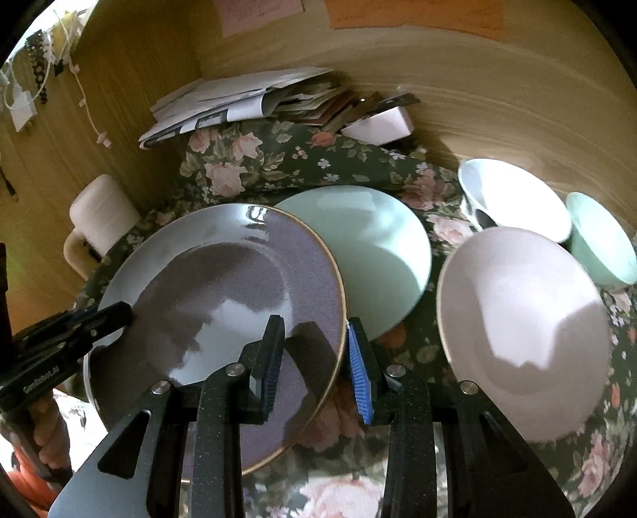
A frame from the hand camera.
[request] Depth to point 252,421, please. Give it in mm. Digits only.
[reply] 63
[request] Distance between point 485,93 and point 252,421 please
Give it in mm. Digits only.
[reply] 345
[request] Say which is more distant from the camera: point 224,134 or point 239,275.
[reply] point 224,134
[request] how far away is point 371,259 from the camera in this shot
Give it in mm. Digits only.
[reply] 221
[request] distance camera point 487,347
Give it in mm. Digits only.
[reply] 142
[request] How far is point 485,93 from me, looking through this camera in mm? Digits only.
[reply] 176
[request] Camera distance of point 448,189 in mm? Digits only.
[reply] 245
